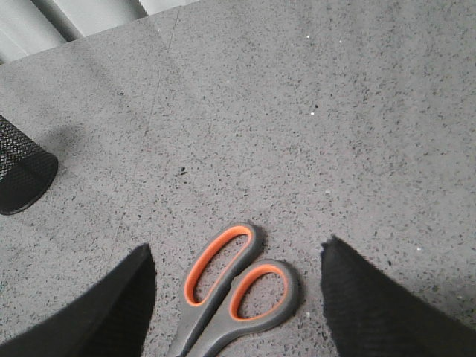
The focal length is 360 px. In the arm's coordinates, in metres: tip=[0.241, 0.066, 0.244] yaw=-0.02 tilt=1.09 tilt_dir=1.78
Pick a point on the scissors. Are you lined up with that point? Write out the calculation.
Scissors: at (212, 323)
Going straight down, the gripper lands at: (332, 353)
Offset right in the image ≈ -0.070 m
Offset up in the image ≈ 0.023 m
Image right, in the arm's axes = (cos(yaw), sin(yaw)) = (cos(-0.02), sin(-0.02)) = (1.000, -0.020)
Image up, in the arm's axes = (-sin(yaw), cos(yaw)) = (0.020, 1.000)
Move = offset right × image right + offset up × image up = -0.070 × (1.000, -0.020) + 0.023 × (0.020, 1.000) = (-0.070, 0.024) m
New position = tip + move = (0.241, 0.066) + (-0.070, 0.024) = (0.171, 0.090) m
Distance to move = √((-0.070)² + 0.024²) = 0.074 m
Lined up (within 0.02 m)? 0.074 ≥ 0.02, so no
